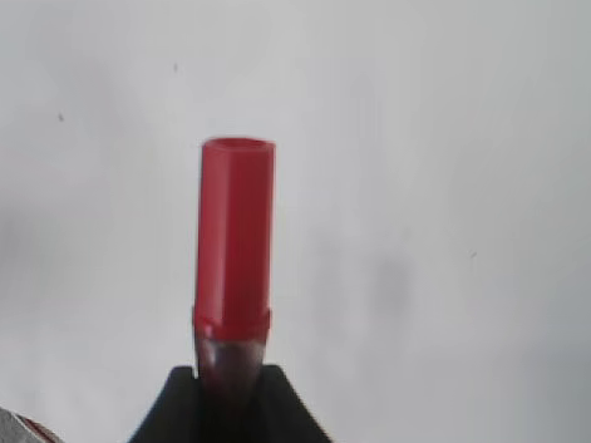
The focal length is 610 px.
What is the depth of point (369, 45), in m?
0.215
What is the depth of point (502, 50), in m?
0.197
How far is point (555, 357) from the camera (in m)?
0.204
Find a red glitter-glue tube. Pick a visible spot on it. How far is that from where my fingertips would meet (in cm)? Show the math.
Where the fingertips would meet: at (222, 384), depth ≈ 12.1 cm
Red glitter-glue tube: at (235, 212), depth ≈ 9.3 cm
Ahead = object depth − fingertip depth = 9.3 − 12.1 = -2.8 cm
Right of the fingertips ≈ 0.2 cm
Down from the fingertips ≈ -3.2 cm
Distance = √(ahead² + right² + down²) = √((-2.8)² + 0.2² + (-3.2)²) = 4.3 cm
